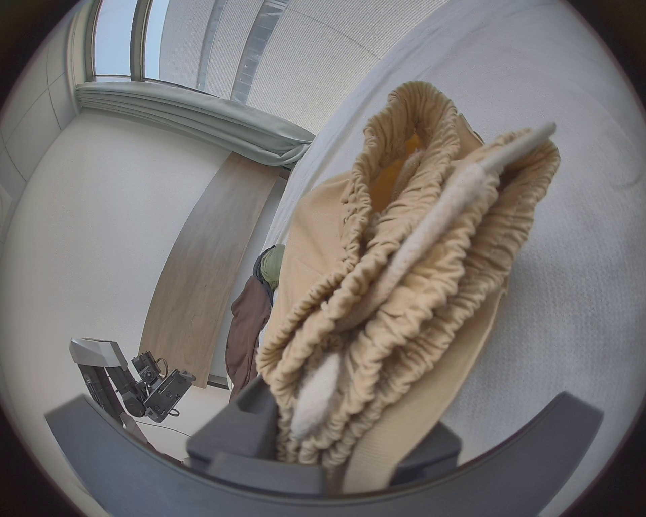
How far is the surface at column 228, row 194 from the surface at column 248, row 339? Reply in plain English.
Going straight from the surface at column 228, row 194 to the surface at column 248, row 339 covers 939 millimetres.

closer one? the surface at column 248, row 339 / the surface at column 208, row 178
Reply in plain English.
Of the two, the surface at column 248, row 339 and the surface at column 208, row 178, the one nearest the camera is the surface at column 248, row 339.

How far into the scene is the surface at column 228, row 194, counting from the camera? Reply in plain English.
The camera sees the surface at column 228, row 194 at a depth of 981 millimetres.

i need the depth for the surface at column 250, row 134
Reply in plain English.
The z-distance from the camera to the surface at column 250, row 134 is 930 millimetres.

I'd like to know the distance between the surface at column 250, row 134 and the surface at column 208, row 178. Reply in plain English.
The estimated distance from the surface at column 208, row 178 to the surface at column 250, row 134 is 401 millimetres.

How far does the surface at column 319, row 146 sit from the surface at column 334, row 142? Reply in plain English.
A string stretched from the surface at column 334, row 142 to the surface at column 319, row 146 would measure 338 millimetres.

